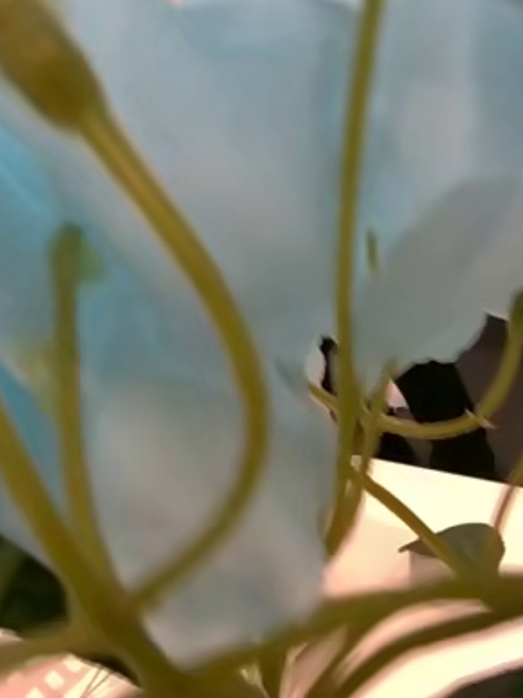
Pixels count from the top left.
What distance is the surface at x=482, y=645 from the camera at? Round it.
About 19in

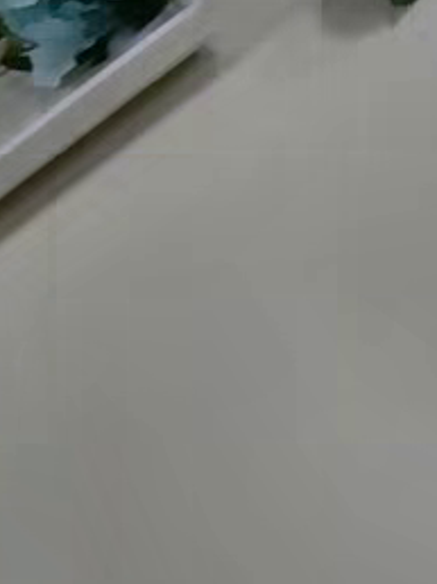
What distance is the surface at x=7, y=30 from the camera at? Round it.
About 29in

